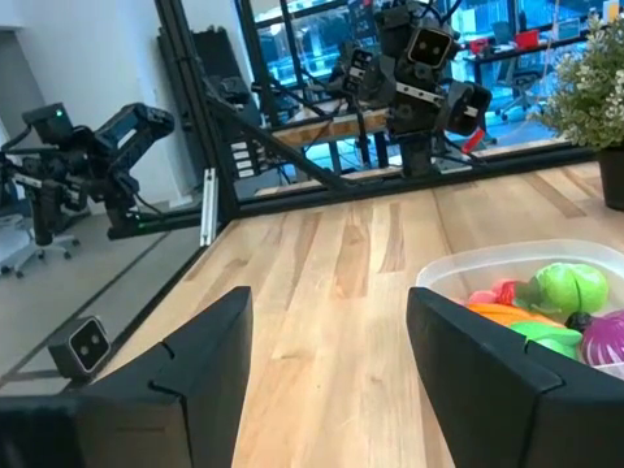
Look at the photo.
When pixel [562, 358] and pixel [102, 91] are compared by camera distance, the farther is pixel [102, 91].
Pixel [122, 206] lies at roughly 75.3 cm from the camera.
For pixel [349, 242] versus pixel [583, 397], the deeper object is pixel [349, 242].
A string stretched from pixel [102, 91] to pixel [562, 358] would measure 377.3 cm.
The distance from the camera to pixel [384, 268] is 50.0 cm.
Pixel [228, 311] has a depth from the camera of 8.8 cm.
